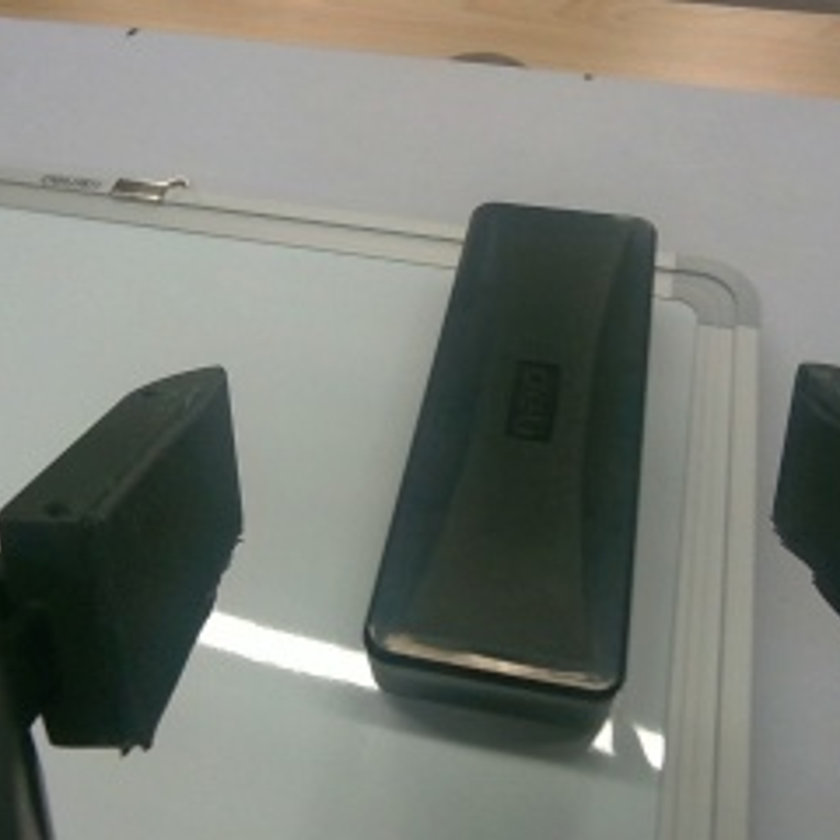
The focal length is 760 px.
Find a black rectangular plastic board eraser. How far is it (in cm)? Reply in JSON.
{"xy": [498, 614], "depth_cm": 14.7}
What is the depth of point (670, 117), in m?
0.290
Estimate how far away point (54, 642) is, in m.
0.069
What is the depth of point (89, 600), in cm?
6.8
